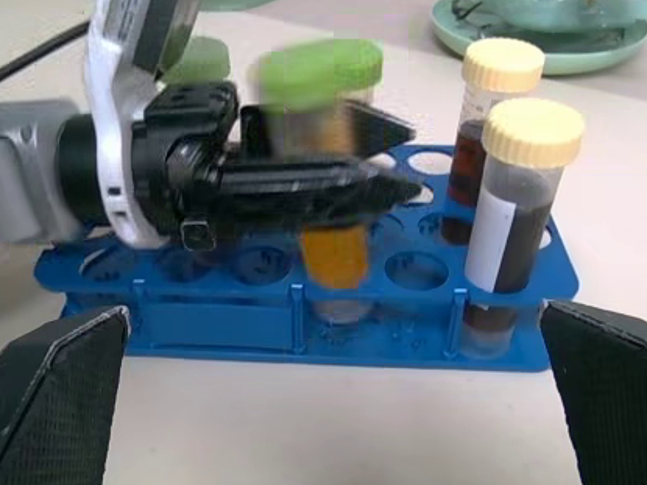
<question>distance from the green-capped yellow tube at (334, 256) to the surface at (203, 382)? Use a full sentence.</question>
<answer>The distance separating the green-capped yellow tube at (334, 256) and the surface at (203, 382) is roughly 3.3 inches.</answer>
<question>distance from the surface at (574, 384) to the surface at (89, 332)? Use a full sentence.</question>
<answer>The distance separating the surface at (574, 384) and the surface at (89, 332) is roughly 2.8 inches.</answer>
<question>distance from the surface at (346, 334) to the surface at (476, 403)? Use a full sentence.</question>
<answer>The distance separating the surface at (346, 334) and the surface at (476, 403) is roughly 2.5 inches.</answer>
